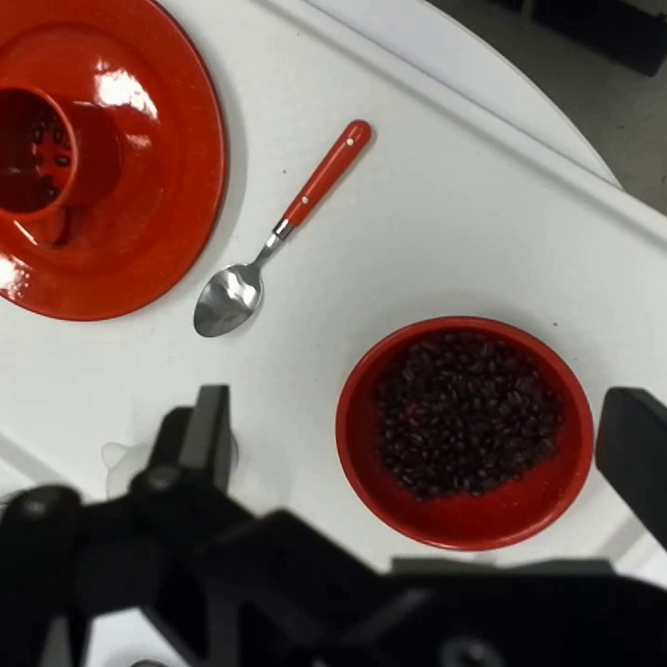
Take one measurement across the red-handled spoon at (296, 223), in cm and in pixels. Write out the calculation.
Actual span ≈ 19.0 cm
Edge pixels: (198, 333), (373, 139)
Span in the image = √((373 - 198)² + (333 - 139)²) = 261 px
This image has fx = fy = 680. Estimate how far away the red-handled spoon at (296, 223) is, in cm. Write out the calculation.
Depth = focal length · actual span / span in the image = 680 · 19.0 / 261 = 49.5 cm
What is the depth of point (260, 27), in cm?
47.2
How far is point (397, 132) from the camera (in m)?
0.47
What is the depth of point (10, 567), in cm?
9.5
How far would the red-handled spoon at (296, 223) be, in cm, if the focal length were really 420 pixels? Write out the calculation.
Depth = focal length · actual span / span in the image = 420 · 19.0 / 261 = 30.6 cm
